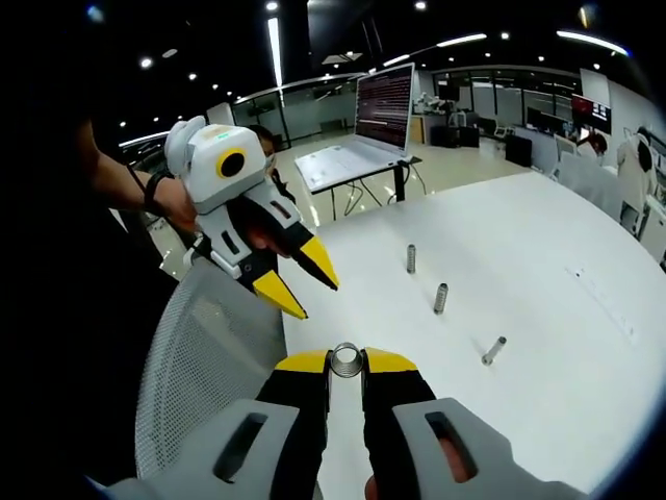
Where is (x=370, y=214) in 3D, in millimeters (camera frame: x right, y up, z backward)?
(79, 112, -594)

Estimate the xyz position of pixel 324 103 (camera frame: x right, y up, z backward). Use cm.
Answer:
(-46.6, 393.2, -474.3)

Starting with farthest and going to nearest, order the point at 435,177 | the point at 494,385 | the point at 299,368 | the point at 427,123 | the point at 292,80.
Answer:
1. the point at 292,80
2. the point at 427,123
3. the point at 435,177
4. the point at 494,385
5. the point at 299,368

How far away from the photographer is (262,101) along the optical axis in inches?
178.40

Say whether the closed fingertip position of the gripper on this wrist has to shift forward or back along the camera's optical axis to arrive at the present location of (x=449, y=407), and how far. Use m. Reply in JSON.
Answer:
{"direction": "back", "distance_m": 0.075}

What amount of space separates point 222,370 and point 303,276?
24.9cm

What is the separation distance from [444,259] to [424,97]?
18.907 ft

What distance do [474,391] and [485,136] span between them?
5746mm

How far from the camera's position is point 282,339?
34.5 centimetres

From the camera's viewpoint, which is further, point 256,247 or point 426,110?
point 426,110

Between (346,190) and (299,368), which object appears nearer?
(299,368)

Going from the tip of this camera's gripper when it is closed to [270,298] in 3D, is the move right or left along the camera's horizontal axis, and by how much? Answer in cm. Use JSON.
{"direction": "left", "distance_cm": 6.0}

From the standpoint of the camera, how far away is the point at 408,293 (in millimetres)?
355

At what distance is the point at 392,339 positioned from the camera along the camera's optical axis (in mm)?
293

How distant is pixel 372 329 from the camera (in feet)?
1.03

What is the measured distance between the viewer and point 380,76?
1.530 ft

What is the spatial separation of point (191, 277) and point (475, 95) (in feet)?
20.09

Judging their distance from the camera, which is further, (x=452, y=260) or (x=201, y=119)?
(x=452, y=260)

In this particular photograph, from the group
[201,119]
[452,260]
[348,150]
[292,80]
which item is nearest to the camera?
[201,119]

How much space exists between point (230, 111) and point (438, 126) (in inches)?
209.90

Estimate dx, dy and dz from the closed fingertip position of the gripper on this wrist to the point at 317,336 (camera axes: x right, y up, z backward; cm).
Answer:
(-4.1, -6.4, -19.4)

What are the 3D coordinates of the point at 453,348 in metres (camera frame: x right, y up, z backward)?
(0.154, -0.129, -0.257)

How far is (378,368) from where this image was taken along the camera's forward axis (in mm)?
86

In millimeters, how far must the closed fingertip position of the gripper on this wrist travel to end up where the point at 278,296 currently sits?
73

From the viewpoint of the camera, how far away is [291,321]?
1.155 feet

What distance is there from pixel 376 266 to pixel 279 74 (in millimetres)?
6017

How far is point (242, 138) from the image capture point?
0.465 feet
